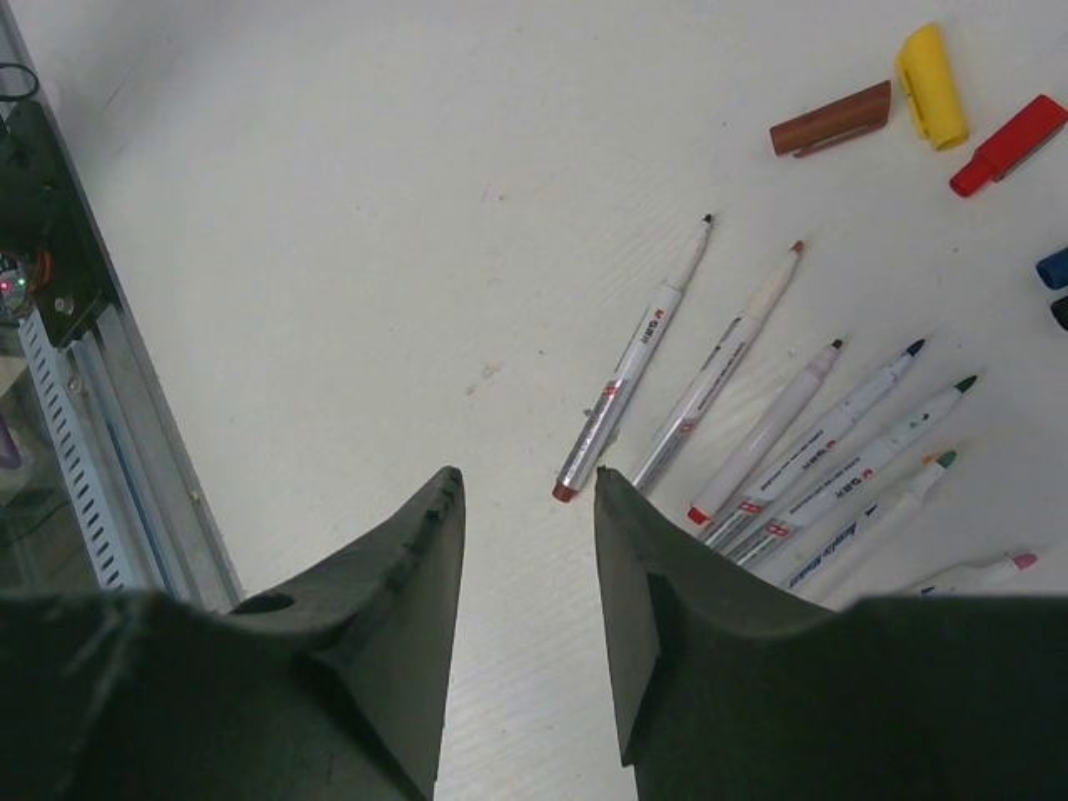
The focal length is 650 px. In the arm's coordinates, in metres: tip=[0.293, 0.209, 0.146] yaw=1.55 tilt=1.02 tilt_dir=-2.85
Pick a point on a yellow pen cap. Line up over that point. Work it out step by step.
Yellow pen cap: pixel (925, 74)
Going straight down, the gripper lands at: (672, 468)
Gap right in the image: about 0.093 m
Gap up in the image: about 0.137 m
Image right, in the arm's axes = (cos(yaw), sin(yaw)) = (cos(1.55), sin(1.55)) = (0.021, 1.000)
Image up, in the arm's axes = (-sin(yaw), cos(yaw)) = (-1.000, 0.021)
Move = gap right * image right + gap up * image up = 0.093 * (0.021, 1.000) + 0.137 * (-1.000, 0.021) = (-0.135, 0.096) m
Target = tip + move = (0.293, 0.209) + (-0.135, 0.096) = (0.158, 0.305) m
Distance to move = sqrt((-0.135)^2 + 0.096^2) = 0.166 m
Already lined up (within 0.02 m)? 0.166 >= 0.02, so no
